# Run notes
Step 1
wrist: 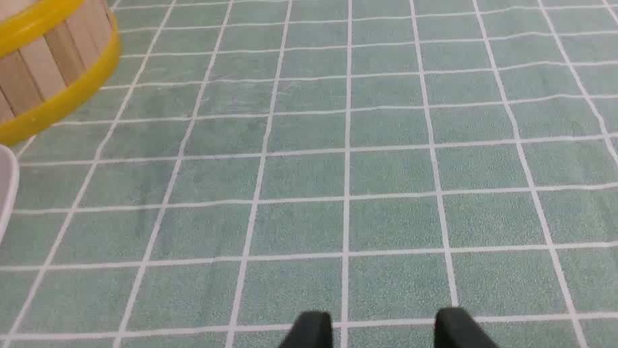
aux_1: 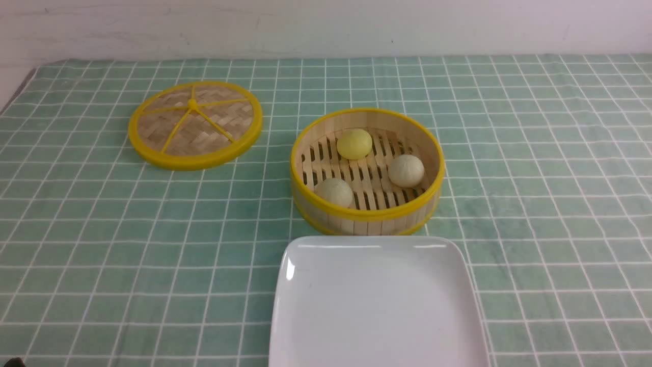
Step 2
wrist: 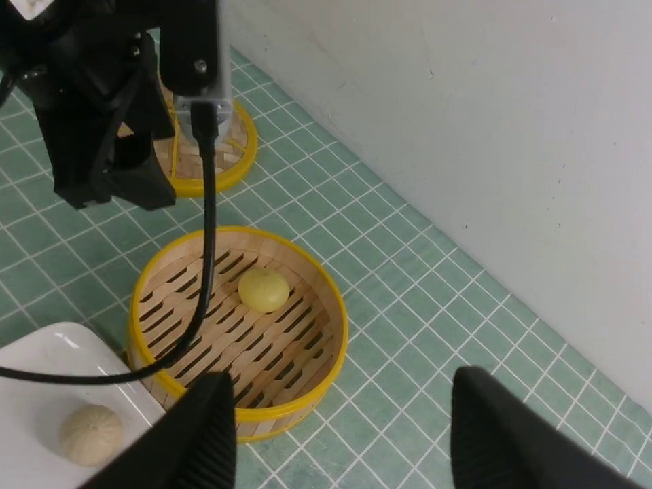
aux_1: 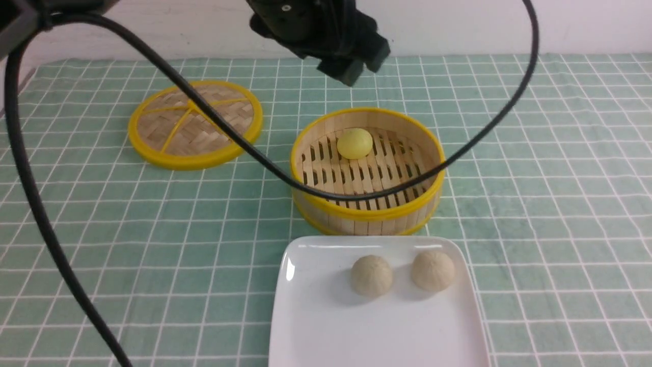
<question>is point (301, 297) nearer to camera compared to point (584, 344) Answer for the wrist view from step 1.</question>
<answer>No.</answer>
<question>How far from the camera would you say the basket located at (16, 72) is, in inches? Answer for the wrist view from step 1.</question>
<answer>14.6 inches.</answer>
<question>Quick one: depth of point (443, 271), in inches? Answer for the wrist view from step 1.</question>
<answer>10.8 inches.</answer>
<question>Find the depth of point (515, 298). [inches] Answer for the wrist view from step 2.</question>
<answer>34.2 inches.</answer>
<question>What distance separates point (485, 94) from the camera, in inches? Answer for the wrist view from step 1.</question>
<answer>14.8 inches.</answer>
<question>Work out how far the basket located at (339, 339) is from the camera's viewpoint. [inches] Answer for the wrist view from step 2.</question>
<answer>25.6 inches.</answer>
